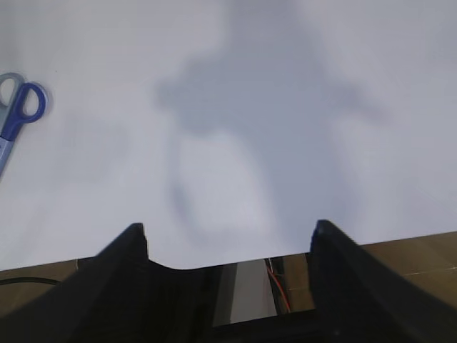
fingertip approach distance the blue scissors (centimetres) ... 20.2
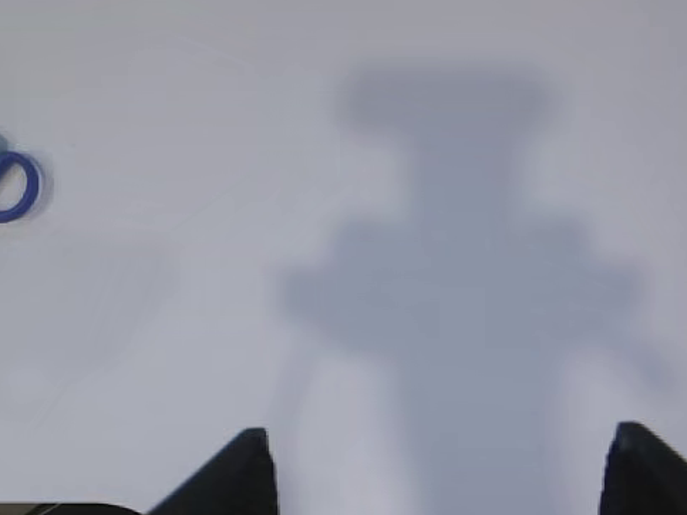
fingertip approach distance the blue scissors (centimetres) ... 23.2
